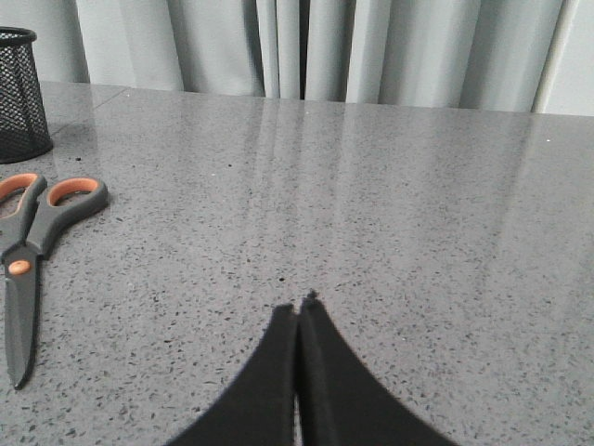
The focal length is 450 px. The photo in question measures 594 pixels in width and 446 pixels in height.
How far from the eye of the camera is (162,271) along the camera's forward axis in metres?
0.262

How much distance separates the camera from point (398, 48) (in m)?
0.646

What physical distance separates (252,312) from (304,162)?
220mm

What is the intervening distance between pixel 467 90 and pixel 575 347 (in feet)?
1.667

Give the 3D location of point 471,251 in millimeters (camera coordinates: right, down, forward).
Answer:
(113, 25, 300)

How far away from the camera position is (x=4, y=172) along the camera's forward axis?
1.214ft

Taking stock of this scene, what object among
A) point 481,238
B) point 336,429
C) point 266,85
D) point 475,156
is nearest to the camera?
point 336,429

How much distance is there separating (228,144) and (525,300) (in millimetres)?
309

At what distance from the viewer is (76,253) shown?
0.273 meters

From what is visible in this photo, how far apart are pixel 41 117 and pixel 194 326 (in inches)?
11.45

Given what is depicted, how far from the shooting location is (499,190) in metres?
0.392

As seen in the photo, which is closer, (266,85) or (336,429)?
(336,429)

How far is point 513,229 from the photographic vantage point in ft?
1.080

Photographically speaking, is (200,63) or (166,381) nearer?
(166,381)

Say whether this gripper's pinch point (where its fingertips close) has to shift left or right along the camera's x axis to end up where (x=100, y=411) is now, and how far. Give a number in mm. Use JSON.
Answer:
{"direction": "left", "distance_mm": 79}

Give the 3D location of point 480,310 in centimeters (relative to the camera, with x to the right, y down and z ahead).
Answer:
(9.7, 5.2, 24.7)

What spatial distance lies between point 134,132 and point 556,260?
40.1cm

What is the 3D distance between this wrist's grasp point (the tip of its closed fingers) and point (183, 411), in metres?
0.093

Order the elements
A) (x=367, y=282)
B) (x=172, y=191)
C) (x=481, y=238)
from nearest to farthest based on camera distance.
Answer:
(x=367, y=282)
(x=481, y=238)
(x=172, y=191)

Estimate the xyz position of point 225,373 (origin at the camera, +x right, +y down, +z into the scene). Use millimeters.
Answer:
(-33, 70, 199)

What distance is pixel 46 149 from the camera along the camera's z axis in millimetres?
412

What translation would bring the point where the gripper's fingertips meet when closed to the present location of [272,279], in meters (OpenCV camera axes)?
(-0.017, 0.006, 0.144)

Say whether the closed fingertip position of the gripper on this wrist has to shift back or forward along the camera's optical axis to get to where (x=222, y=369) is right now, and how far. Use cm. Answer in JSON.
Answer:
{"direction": "forward", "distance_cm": 8.4}

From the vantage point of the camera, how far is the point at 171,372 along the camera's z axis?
0.651ft

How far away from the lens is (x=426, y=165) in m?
0.435

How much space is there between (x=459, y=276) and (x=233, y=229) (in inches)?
5.83

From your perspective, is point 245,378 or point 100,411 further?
point 100,411
